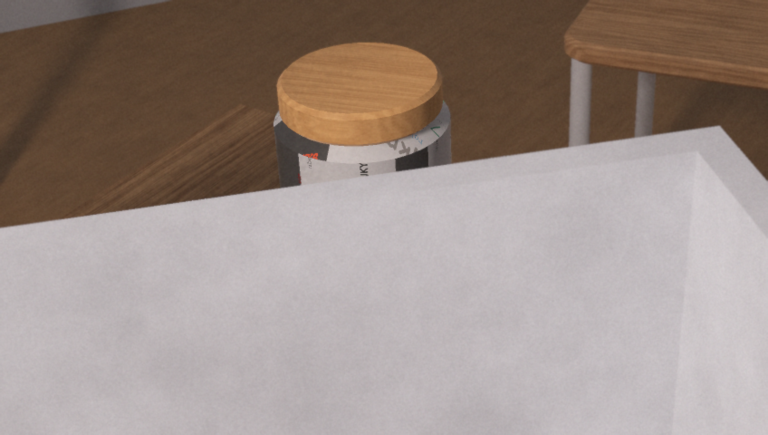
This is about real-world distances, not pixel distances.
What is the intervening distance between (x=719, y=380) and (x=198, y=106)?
236.4 cm

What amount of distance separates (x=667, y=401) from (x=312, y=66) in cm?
24.4

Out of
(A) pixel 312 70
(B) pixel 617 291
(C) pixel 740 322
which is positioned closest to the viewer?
(C) pixel 740 322

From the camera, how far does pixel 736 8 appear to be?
1835 mm

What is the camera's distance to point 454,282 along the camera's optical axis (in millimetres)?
355

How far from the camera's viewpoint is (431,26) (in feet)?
9.589

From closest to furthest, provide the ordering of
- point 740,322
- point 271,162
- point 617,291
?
1. point 740,322
2. point 617,291
3. point 271,162

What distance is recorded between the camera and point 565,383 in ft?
1.252

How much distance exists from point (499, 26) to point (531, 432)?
101.15 inches

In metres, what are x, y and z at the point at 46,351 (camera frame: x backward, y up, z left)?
(-0.342, -0.034, 0.085)

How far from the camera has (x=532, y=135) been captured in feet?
8.210

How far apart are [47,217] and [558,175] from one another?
2.091 meters

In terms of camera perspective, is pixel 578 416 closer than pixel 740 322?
No

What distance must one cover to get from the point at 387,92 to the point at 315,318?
0.703 feet

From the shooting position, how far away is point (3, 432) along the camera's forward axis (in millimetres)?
352

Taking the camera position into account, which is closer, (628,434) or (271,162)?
(628,434)

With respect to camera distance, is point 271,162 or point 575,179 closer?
point 575,179

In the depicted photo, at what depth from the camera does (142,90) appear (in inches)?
107.60

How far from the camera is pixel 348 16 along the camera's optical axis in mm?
2987

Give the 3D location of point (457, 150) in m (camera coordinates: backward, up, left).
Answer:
(-2.467, 0.121, -0.134)

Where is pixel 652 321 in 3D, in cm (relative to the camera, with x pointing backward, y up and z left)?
(-37.6, -2.9, -7.4)

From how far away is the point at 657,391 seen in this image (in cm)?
39.0

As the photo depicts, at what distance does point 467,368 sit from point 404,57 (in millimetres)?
234
